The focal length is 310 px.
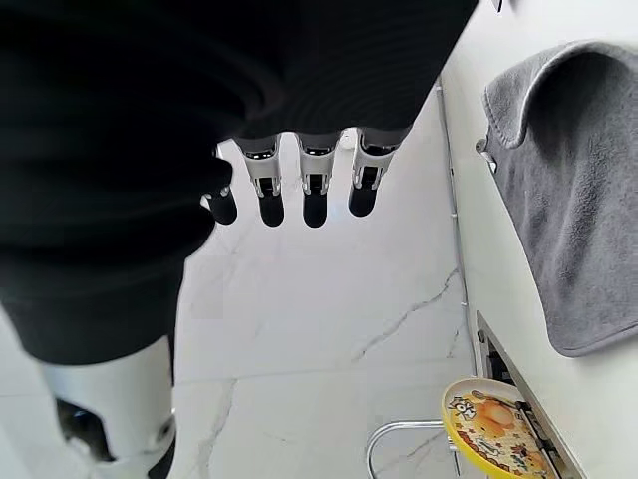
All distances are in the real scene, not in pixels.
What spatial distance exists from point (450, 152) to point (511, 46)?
36.8 centimetres

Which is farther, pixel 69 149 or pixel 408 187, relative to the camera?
pixel 408 187

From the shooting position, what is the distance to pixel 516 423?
0.469 m

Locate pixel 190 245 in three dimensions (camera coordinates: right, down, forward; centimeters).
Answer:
(-2.5, -0.2, 6.9)

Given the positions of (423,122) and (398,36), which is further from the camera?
(423,122)

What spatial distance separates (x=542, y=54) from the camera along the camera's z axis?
26.1cm

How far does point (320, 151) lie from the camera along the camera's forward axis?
0.481 ft

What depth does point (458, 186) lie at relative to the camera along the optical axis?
668mm

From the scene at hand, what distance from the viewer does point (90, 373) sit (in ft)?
0.204

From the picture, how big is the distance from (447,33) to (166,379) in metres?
0.105

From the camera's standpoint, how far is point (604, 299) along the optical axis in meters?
0.221

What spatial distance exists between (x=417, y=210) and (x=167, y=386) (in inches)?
28.19

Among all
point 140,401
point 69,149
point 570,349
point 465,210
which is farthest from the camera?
point 465,210

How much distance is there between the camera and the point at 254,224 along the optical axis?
816 mm

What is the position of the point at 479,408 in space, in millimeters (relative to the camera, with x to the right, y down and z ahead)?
(280, 246, 504)

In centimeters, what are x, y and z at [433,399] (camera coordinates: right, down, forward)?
(34.2, 38.7, 84.2)

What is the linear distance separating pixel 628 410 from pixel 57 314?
1.088 feet

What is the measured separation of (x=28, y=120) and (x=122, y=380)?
0.051 meters

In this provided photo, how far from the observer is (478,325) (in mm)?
667

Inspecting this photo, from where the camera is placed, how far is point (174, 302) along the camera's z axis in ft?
0.248

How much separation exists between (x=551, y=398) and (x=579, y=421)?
0.058 m

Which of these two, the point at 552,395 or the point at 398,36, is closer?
the point at 398,36

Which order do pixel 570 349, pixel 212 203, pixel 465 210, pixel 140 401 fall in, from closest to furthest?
pixel 140 401 → pixel 212 203 → pixel 570 349 → pixel 465 210
